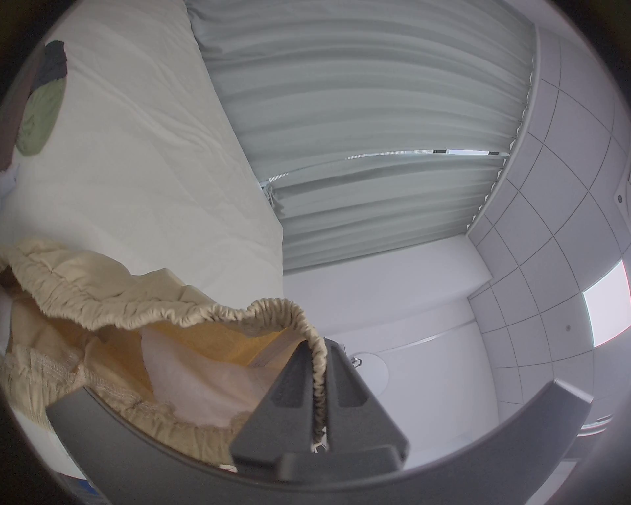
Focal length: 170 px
(1) Looking at this photo, what's the depth of point 423,171? I need it in m. No need to be exact. Number only.
Solution: 1.2
(2) At what distance from the camera does point 441,141 appear? I need it in m. No need to be exact. Number only.
Solution: 1.0
(3) What's the camera's distance to point 436,263? I need it in m. No need to be exact. Number only.
Solution: 2.0
(4) I want to know how far point 401,133 is from the camera. I need it in m. No need to be exact. Number only.
Solution: 1.0
